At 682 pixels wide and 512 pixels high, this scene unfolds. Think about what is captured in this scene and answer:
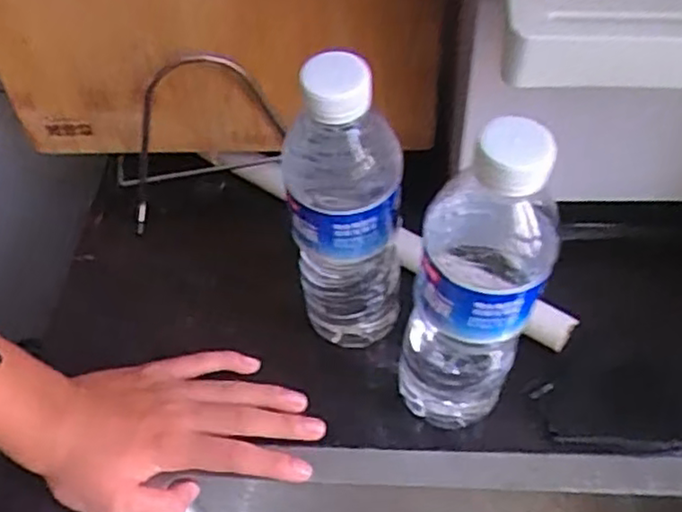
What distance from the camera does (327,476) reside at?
434 mm

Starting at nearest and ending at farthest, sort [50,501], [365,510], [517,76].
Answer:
[517,76] < [50,501] < [365,510]

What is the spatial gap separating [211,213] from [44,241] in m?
0.26

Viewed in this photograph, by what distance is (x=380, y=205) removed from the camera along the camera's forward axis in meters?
0.35

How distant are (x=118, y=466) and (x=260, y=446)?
0.09 m

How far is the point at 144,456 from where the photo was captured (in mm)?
418

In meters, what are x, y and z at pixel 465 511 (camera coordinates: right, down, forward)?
(0.084, 0.172, 0.465)

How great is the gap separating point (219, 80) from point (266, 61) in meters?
0.10

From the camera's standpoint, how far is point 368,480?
1.417ft

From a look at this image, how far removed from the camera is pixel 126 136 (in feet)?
1.75

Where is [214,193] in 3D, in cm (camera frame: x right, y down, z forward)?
(-10.4, -5.1, 56.4)

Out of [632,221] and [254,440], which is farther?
[632,221]

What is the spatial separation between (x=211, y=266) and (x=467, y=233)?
0.29 m

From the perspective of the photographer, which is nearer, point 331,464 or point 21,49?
point 331,464

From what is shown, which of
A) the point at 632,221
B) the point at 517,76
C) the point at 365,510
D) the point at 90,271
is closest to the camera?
the point at 517,76

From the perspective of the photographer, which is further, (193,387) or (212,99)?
(212,99)

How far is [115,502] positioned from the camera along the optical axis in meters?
0.41

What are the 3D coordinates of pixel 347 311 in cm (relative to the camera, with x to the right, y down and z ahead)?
(0.5, 3.7, 46.3)

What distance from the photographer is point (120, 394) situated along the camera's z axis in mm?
442

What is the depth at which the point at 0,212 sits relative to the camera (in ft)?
2.35

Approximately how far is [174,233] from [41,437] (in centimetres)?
21.7

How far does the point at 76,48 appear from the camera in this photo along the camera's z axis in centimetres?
47.6

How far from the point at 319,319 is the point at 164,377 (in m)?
0.11
